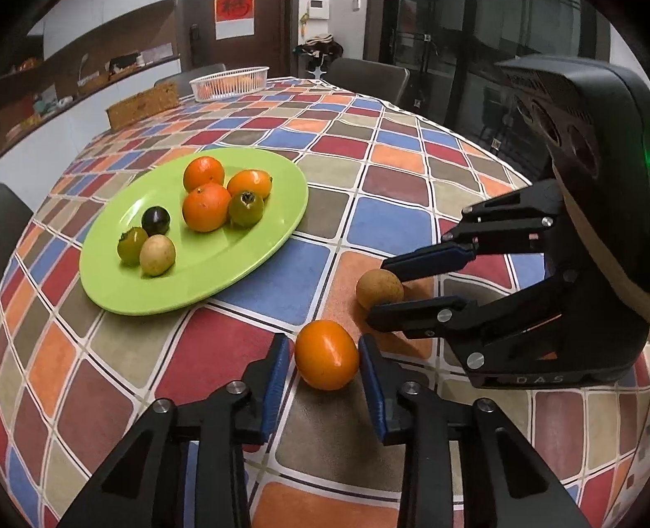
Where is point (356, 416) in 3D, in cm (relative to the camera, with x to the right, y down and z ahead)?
(1.6, 7.5, 10.9)

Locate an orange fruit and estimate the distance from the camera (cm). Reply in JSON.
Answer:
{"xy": [326, 355], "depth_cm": 10.5}

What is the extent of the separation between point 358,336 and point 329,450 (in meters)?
0.065

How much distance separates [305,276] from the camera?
6.55 inches

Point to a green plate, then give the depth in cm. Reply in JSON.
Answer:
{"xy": [243, 259], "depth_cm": 15.1}

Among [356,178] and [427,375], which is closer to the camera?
[427,375]

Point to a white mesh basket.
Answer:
(229, 83)

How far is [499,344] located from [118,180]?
458mm

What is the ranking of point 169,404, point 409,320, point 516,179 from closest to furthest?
point 169,404 → point 409,320 → point 516,179

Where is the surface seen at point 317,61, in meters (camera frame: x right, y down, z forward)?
(-0.056, -1.616, 1.549)

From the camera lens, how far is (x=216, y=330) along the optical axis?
0.137 metres

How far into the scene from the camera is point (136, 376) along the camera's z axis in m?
0.111

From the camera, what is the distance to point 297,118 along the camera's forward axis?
0.403 m

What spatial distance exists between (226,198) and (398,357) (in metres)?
0.162

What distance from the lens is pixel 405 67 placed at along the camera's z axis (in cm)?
132.2

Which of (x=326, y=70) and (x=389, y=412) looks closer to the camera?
(x=389, y=412)

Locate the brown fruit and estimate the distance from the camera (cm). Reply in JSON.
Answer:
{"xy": [377, 286], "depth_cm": 13.7}

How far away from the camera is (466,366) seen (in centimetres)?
8.0

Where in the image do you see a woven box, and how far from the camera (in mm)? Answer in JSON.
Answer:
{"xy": [142, 104], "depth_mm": 531}

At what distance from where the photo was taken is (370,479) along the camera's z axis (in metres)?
0.087

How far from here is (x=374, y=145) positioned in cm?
32.4

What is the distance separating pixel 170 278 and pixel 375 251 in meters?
0.145
